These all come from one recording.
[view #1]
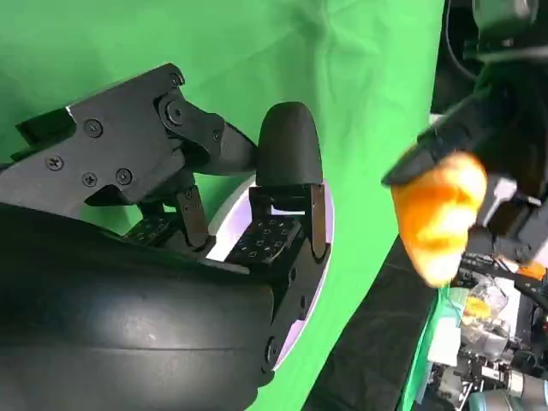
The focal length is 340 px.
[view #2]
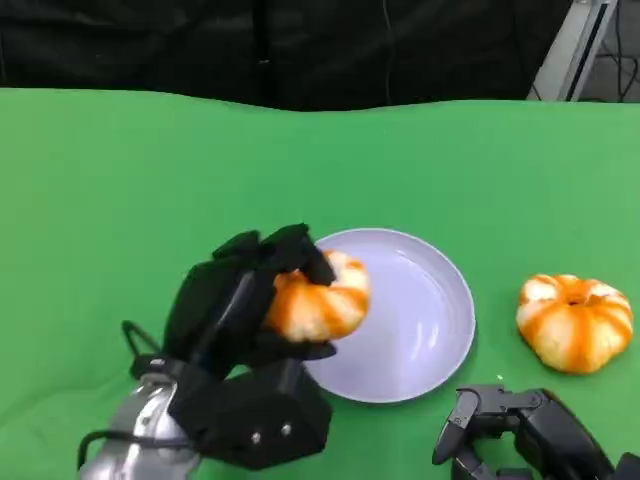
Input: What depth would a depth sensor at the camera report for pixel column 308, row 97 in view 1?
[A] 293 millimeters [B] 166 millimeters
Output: [A] 293 millimeters
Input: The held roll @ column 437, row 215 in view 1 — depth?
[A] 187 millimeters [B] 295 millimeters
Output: [A] 187 millimeters
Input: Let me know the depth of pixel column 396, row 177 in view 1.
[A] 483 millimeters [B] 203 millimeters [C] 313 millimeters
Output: [B] 203 millimeters
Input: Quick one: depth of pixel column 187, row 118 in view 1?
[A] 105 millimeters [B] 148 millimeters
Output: [A] 105 millimeters
